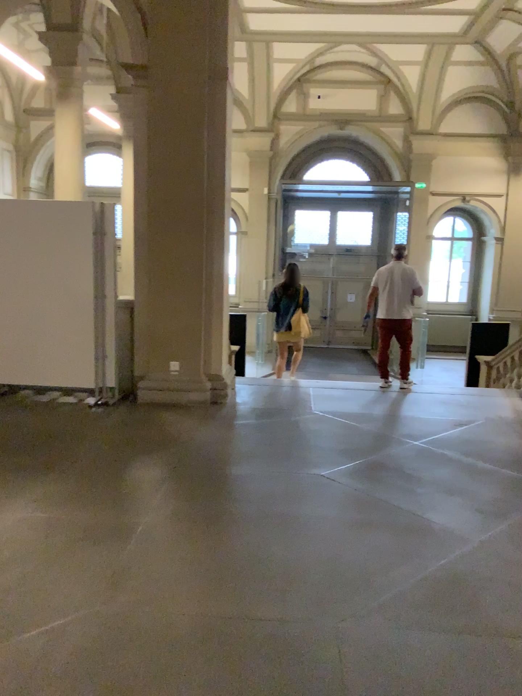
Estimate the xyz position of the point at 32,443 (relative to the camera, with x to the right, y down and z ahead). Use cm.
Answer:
(-173, 73, 436)

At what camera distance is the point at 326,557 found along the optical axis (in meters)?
2.90

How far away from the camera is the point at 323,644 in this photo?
225 centimetres

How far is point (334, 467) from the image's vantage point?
4.14 metres

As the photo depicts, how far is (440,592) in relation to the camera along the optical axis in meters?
2.63

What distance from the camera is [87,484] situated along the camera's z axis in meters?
3.70

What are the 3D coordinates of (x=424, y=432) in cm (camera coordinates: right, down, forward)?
(140, 74, 499)

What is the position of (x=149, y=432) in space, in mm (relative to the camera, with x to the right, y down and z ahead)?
(-935, 717, 4801)

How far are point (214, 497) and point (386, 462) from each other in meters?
1.40

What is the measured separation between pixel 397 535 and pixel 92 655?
5.56ft

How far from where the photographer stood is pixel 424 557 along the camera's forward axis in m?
2.94

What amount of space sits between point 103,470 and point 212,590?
1.61 metres

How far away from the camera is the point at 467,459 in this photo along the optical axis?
4.34m

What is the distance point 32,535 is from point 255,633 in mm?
1388

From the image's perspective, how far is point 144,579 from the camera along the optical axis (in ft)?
8.73

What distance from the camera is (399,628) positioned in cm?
238
